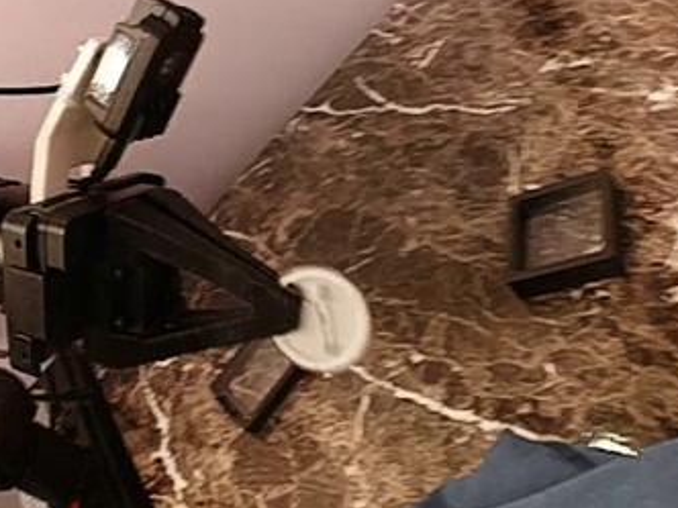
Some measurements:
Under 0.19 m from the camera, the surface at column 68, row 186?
No
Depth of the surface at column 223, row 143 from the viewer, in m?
Depth: 0.728 m.
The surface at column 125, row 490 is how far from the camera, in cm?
54.7 cm or so.
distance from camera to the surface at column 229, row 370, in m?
That's 0.531 m.
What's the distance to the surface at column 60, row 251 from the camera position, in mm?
About 234 mm.
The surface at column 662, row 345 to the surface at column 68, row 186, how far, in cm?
My estimate is 29.3 cm.
